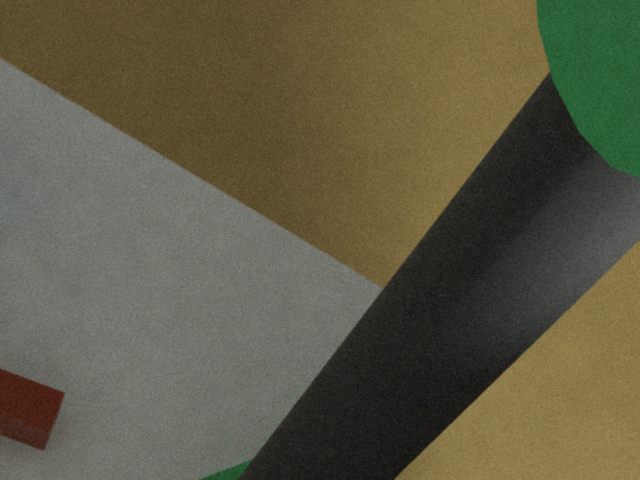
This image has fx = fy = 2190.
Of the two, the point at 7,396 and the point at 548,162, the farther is the point at 7,396.
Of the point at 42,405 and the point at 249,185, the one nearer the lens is the point at 42,405.
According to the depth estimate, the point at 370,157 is 230.9 cm from the camera.
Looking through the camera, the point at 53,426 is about 120.9 cm away.
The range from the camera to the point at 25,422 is 117.7 cm.
